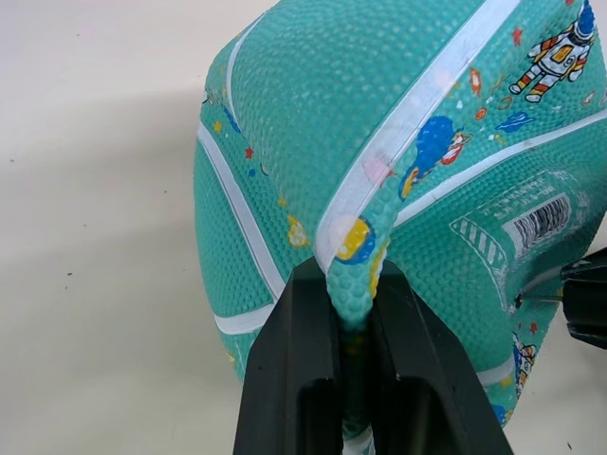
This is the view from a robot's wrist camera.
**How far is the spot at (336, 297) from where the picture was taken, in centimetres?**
about 6.8 cm

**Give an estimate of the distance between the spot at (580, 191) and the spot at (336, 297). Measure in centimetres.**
about 13.3 cm

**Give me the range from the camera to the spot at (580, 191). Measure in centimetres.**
about 14.6 cm

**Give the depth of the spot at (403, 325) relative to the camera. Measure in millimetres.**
about 63 mm

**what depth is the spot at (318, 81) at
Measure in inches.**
about 3.2 in

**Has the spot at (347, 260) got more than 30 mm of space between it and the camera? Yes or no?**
yes

